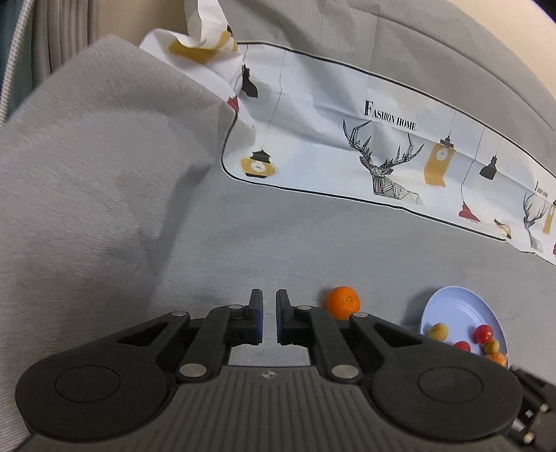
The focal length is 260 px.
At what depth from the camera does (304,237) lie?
1.086 ft

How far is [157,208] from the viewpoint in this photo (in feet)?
0.59

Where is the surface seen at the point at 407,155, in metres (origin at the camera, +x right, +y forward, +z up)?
(0.284, 0.471, 0.161)

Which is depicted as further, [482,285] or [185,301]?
[482,285]

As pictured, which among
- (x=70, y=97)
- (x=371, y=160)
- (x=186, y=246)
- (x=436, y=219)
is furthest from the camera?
(x=371, y=160)

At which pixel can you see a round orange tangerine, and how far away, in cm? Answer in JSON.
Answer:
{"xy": [342, 301], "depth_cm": 25.4}

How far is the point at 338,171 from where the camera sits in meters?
0.45

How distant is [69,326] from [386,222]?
1.351 feet

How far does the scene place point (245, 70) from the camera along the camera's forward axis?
35.2 centimetres

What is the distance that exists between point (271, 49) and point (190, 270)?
1.210 ft

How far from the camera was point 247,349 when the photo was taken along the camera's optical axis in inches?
8.90

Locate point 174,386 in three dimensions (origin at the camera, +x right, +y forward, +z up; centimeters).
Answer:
(-2.4, 5.3, -3.9)

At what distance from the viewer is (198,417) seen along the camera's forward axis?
43 millimetres

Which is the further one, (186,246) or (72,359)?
(186,246)

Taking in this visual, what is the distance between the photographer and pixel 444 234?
398mm

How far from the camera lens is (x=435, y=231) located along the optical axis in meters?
0.40

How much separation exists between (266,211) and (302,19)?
1.110 feet

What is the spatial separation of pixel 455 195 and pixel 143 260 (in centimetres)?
62.0
